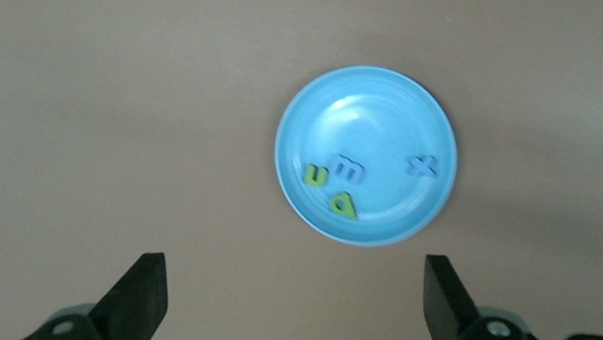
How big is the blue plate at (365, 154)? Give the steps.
Physical size ~ 20.1 cm
Opposite edges: (275, 156), (456, 156)
Size in pixels = 456 - 275 = 181 px
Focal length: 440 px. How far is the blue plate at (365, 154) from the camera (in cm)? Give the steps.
Depth = focal length * physical size / size in pixels = 440 * 20.1 / 181 = 48.9 cm
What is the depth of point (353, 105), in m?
0.506
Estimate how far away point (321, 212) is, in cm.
51.0
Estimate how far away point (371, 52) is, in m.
0.505
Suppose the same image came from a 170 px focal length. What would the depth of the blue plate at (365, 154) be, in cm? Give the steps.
Depth = focal length * physical size / size in pixels = 170 * 20.1 / 181 = 18.9 cm
